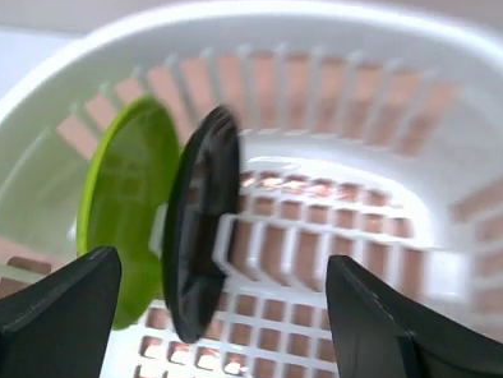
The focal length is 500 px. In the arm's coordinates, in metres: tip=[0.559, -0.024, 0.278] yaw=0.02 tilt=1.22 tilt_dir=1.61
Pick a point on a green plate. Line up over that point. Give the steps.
Green plate: pixel (128, 202)
Spot straight below the gripper: (251, 332)
Error right in the picture ~ -0.073 m
Error up in the picture ~ 0.069 m
Picture right, in the arm's axes = (cos(yaw), sin(yaw)) = (cos(0.02), sin(0.02)) = (1.000, 0.020)
Picture up, in the arm's axes = (-sin(yaw), cos(yaw)) = (-0.020, 1.000)
Move = error right * picture right + error up * picture up = -0.073 * (1.000, 0.020) + 0.069 * (-0.020, 1.000) = (-0.074, 0.068) m
Goal = tip + move = (0.559, -0.024) + (-0.074, 0.068) = (0.485, 0.044) m
Distance to move = sqrt((-0.074)**2 + 0.068**2) = 0.100 m
Lined up before moving (within 0.02 m)? 0.100 >= 0.02, so no
